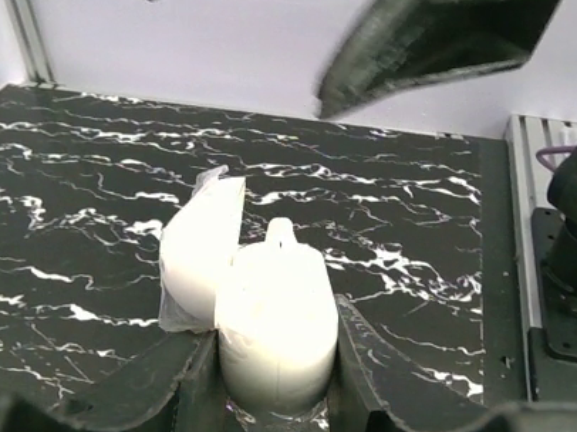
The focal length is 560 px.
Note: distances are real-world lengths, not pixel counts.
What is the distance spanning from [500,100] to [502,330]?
0.391m

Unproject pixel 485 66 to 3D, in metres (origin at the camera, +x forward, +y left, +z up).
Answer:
(0.169, -0.059, 0.045)

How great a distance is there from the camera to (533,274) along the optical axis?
0.534 m

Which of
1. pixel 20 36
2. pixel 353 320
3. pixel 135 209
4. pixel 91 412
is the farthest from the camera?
pixel 20 36

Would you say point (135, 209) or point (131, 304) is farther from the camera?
point (135, 209)

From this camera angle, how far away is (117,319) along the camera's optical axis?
19.64 inches

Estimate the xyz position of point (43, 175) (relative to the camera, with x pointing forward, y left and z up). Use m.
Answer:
(0.669, 0.298, 0.049)

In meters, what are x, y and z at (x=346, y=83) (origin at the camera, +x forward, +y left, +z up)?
(0.147, -0.015, 0.035)

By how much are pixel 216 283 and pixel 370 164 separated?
1.944ft

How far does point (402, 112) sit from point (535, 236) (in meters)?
0.291

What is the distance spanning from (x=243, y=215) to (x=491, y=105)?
403 mm

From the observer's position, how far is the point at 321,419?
0.422 m

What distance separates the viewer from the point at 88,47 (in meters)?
0.859

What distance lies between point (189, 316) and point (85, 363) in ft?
1.292

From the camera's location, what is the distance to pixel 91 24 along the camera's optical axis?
83.5cm

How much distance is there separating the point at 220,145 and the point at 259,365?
2.080 feet

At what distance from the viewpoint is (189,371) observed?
93 mm

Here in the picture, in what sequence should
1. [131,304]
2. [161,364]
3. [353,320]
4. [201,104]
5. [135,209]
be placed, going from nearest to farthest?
[161,364] < [353,320] < [131,304] < [135,209] < [201,104]

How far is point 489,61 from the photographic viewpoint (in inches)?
6.68

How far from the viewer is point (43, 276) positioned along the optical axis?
539 millimetres

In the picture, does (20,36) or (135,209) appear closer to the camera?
(135,209)

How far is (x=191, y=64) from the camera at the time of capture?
2.754 ft
